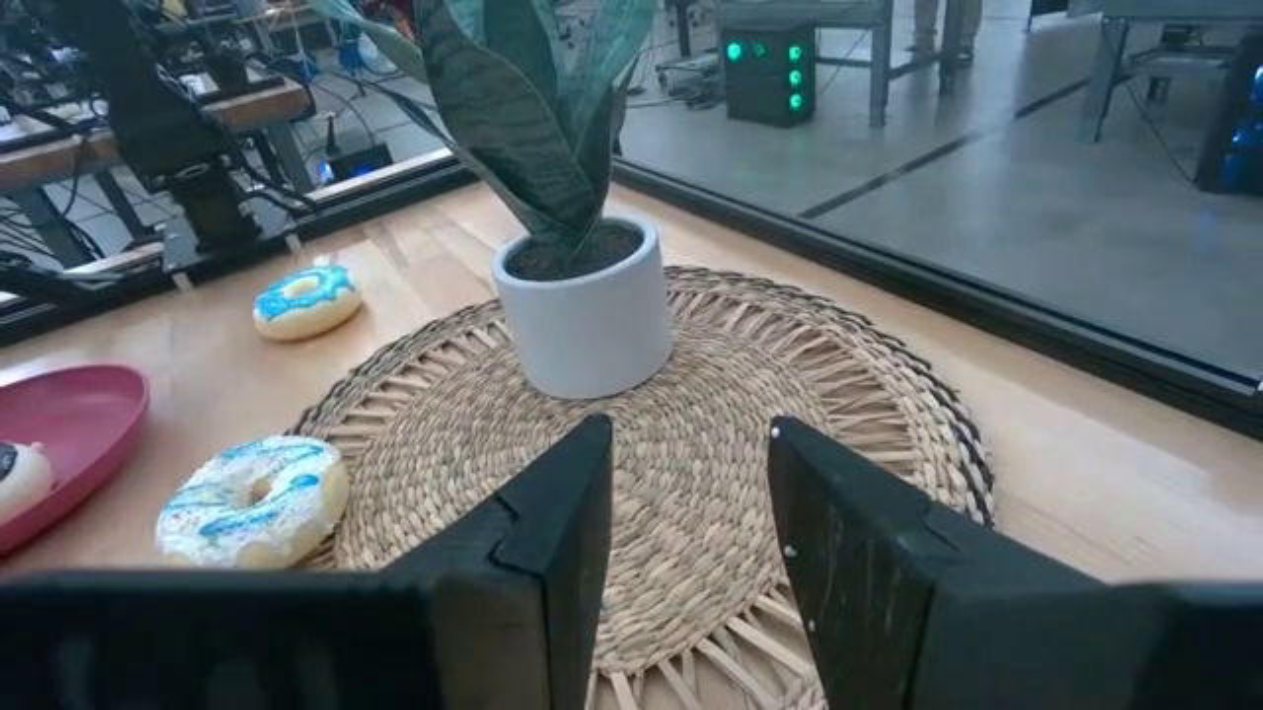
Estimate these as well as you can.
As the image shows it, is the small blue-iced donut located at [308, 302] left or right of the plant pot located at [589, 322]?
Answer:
left
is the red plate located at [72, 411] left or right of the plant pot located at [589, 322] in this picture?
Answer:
left
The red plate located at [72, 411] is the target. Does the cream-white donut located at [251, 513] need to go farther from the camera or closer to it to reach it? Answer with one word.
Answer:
farther
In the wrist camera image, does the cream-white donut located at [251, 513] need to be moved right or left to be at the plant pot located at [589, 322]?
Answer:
right
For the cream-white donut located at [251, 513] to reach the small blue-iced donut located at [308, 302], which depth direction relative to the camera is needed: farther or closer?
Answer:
farther
